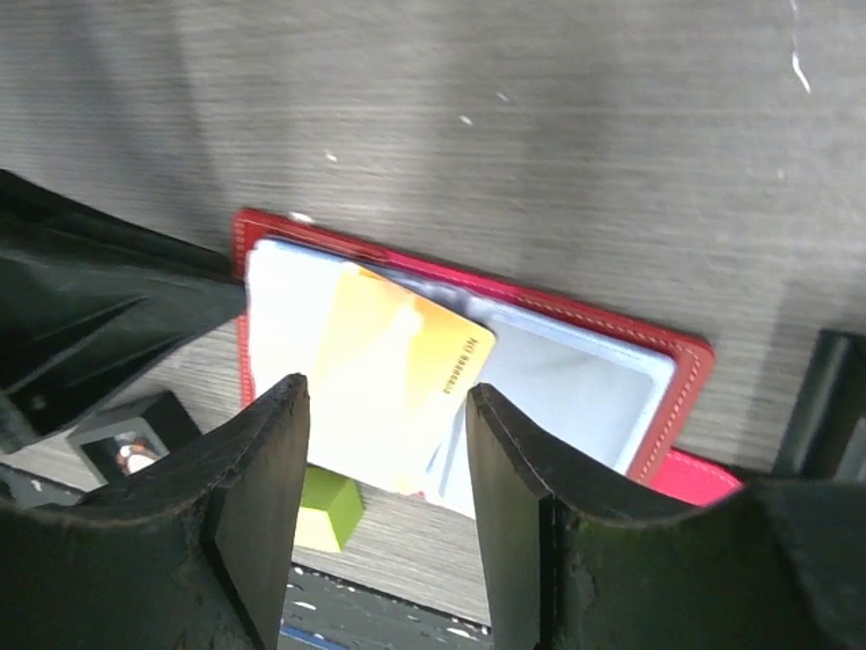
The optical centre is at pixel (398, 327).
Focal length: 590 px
> camera frame (x right, y down, z forward): where is the tan-orange credit card relative to the fingertip point, in meters?
[0.004, -0.006, 0.050]
